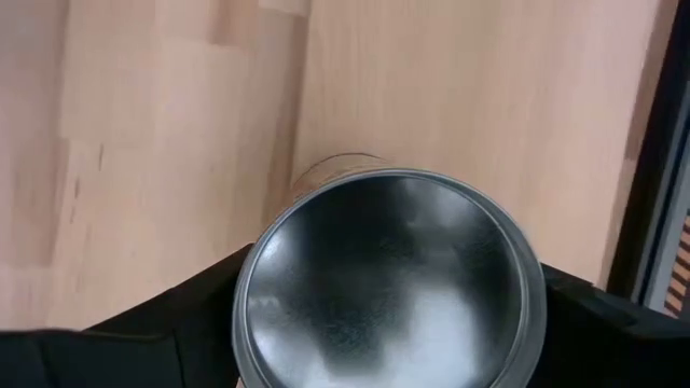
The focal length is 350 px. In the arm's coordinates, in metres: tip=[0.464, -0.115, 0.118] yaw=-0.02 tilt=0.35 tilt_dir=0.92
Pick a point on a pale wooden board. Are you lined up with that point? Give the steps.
Pale wooden board: at (472, 89)
Going straight down, the gripper lands at: (376, 256)
Gap right in the image ≈ 0.076 m
Gap up in the image ≈ 0.070 m
Image right, in the arm's axes = (cos(yaw), sin(yaw)) = (cos(-0.02), sin(-0.02)) = (1.000, -0.020)
Image up, in the arm's axes = (-sin(yaw), cos(yaw)) = (0.020, 1.000)
Move = gap right × image right + gap up × image up = 0.076 × (1.000, -0.020) + 0.070 × (0.020, 1.000) = (0.077, 0.068) m
Target = tip + move = (0.464, -0.115) + (0.077, 0.068) = (0.541, -0.047) m
Distance to move = √(0.077² + 0.068²) = 0.103 m
Lined up (within 0.02 m)? 0.103 ≥ 0.02, so no
